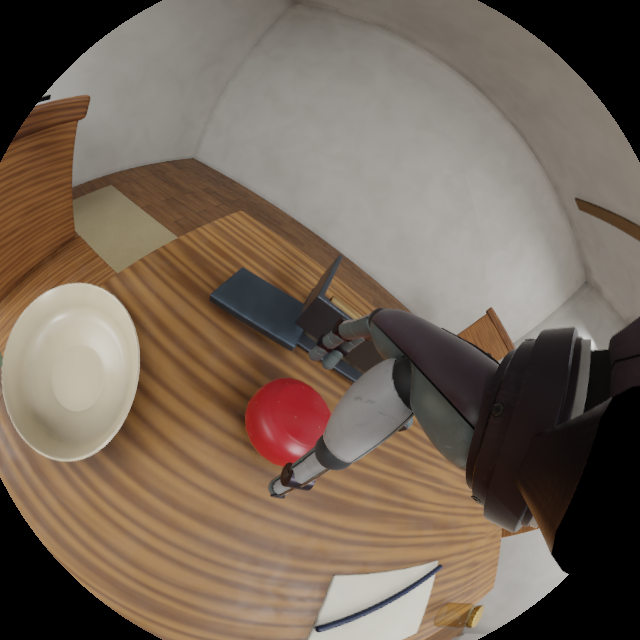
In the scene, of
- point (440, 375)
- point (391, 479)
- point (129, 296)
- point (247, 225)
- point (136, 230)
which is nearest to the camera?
point (440, 375)

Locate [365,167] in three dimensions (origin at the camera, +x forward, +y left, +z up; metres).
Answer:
(1.776, -0.464, 1.556)

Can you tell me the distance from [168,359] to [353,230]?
236.4cm

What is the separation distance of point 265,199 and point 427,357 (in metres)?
2.712

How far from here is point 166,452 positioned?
14.4cm

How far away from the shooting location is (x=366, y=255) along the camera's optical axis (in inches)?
94.06

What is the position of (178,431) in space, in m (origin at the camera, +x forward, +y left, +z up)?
(0.164, 0.143, -0.113)

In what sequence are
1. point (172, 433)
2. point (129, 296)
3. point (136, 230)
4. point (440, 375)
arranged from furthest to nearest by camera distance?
1. point (136, 230)
2. point (129, 296)
3. point (172, 433)
4. point (440, 375)

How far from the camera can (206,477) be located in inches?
5.99

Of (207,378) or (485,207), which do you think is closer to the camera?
(207,378)

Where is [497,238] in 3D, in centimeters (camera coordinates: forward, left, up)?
(173.7, -202.6, 93.0)

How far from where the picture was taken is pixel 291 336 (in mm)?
292

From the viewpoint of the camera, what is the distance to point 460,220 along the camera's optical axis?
179.9 cm

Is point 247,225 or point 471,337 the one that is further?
point 471,337

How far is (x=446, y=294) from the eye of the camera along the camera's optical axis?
7.780ft

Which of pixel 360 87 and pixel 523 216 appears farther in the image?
pixel 523 216

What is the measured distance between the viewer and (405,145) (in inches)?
59.49

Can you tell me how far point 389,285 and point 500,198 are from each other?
1.765 meters

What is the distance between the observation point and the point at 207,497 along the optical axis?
0.455 ft

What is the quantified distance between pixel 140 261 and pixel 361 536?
0.500m

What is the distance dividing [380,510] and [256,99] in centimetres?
313.9

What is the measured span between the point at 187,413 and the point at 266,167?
2632 mm

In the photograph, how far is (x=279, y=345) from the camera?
0.305 meters
